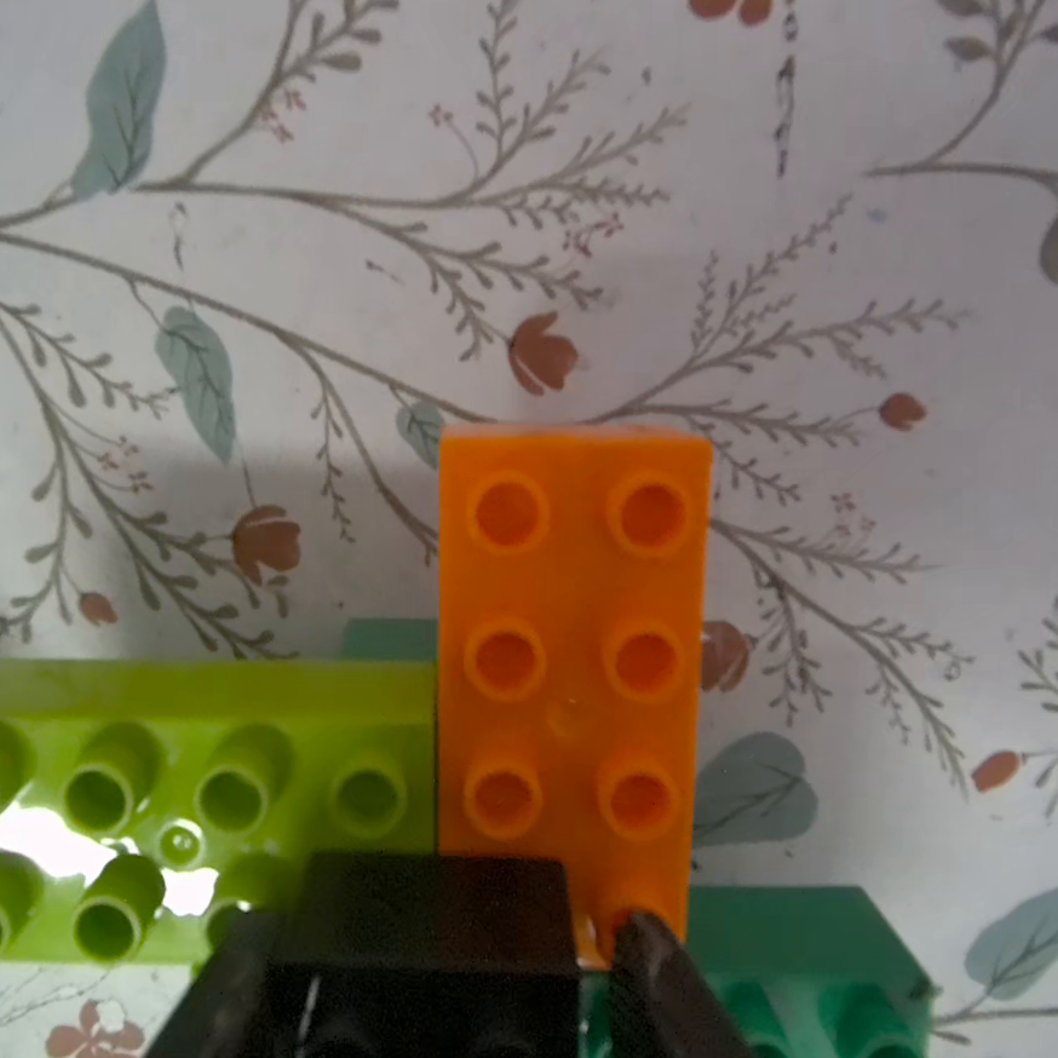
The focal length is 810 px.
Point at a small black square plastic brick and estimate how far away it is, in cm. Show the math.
Location: (423, 962)
Edge pixels: (275, 1047), (576, 1047)
Apparent size = 576 - 275 = 301 px
Actual size ≈ 3.0 cm
Depth = focal length × actual size / apparent size = 810 × 3.0 / 301 = 8.1 cm
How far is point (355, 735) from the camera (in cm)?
10.0
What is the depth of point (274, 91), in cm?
12.5
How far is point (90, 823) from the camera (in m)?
0.102
